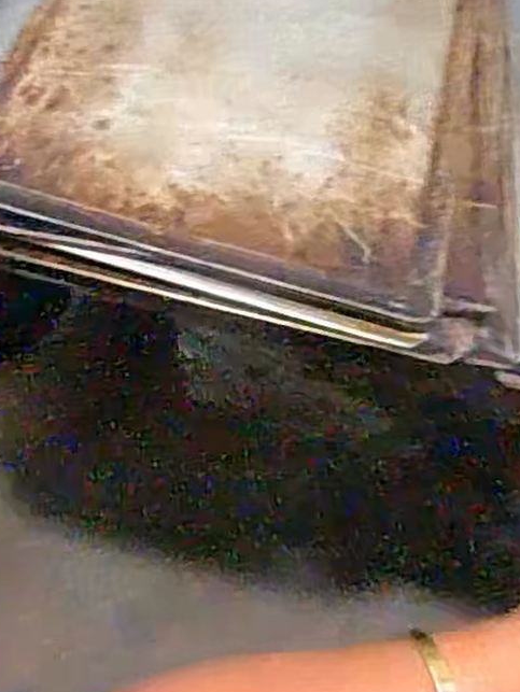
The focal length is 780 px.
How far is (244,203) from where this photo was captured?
19.78 inches

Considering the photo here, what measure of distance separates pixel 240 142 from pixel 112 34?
13.6 cm

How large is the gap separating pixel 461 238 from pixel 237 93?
0.613ft

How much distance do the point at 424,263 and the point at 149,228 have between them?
6.77 inches

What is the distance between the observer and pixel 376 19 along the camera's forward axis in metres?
0.585

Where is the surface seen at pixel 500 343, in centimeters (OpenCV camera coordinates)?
(14.8, -0.5, 51.1)

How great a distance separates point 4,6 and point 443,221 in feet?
1.302

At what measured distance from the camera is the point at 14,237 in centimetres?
47.8

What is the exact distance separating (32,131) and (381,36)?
0.898ft

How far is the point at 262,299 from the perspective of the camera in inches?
19.32

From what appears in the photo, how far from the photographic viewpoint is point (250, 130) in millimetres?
534

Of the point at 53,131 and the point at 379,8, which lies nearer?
the point at 53,131

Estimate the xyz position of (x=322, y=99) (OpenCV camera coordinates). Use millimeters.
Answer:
(45, -179, 551)

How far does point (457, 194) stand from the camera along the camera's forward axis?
517 mm

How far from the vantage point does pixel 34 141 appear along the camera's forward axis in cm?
49.3

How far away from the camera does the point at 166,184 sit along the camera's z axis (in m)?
0.501

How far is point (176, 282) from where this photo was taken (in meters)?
0.487

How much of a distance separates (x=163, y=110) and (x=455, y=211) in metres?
0.209

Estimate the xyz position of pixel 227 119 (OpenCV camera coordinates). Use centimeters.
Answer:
(-2.3, -16.1, 53.6)

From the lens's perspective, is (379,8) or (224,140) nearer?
(224,140)
